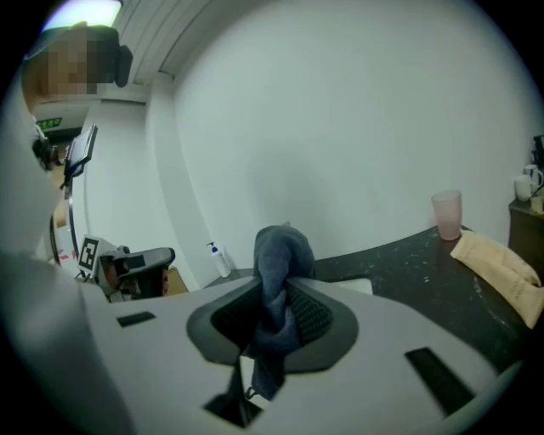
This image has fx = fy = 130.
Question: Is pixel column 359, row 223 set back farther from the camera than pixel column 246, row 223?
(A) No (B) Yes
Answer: (A)

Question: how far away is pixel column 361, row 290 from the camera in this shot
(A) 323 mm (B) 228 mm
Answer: (B)

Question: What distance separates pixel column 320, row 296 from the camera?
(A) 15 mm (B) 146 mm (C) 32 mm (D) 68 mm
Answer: (D)

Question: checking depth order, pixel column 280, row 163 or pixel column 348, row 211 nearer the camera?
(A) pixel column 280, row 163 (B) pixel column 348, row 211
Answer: (B)

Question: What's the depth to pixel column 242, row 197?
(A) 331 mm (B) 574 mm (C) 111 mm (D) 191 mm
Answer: (B)

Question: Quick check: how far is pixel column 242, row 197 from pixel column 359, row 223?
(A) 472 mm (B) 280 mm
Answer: (A)

